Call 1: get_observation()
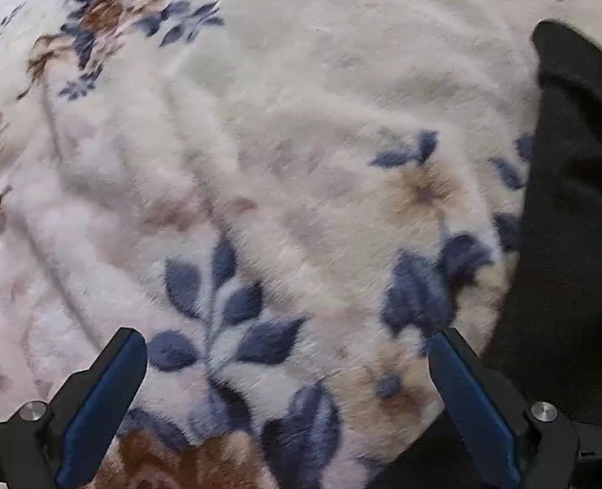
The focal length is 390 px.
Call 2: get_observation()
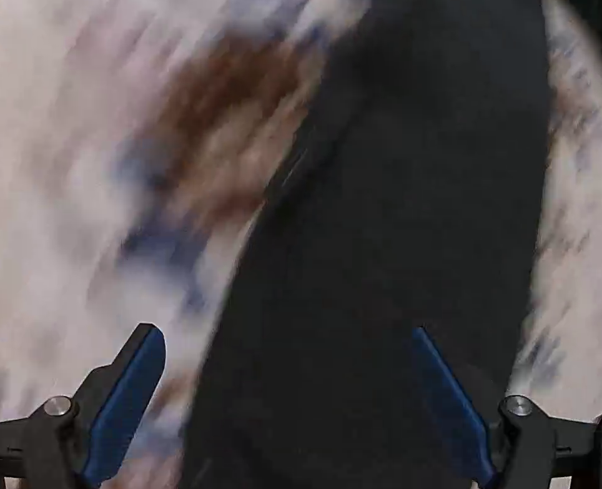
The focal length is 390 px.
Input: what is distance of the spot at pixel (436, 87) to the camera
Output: Depth: 27.5 centimeters.
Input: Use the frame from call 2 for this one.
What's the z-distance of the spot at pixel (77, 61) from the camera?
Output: Somewhere near 19.9 centimeters.
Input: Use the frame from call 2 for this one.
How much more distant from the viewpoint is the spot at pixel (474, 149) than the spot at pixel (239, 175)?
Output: Roughly 5.5 centimeters farther from the camera.
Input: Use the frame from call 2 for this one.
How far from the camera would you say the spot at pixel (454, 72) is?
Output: 28.1 centimeters.
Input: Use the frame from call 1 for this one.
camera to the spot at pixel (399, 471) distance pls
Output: It's about 12.3 centimeters away.
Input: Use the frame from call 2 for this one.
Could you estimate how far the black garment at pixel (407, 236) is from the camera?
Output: Maybe 25.8 centimeters.
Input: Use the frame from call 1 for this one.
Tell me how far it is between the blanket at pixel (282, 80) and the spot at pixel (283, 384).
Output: About 15.2 centimeters, straight-line.
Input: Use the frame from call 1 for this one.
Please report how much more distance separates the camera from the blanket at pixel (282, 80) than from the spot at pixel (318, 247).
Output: Looks like 3.6 centimeters.
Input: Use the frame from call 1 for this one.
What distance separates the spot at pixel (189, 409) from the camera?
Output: I'd say 13.9 centimeters.
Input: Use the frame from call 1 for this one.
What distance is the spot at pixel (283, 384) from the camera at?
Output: Maybe 14.0 centimeters.
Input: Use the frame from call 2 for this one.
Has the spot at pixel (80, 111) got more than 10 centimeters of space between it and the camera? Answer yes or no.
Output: Yes.
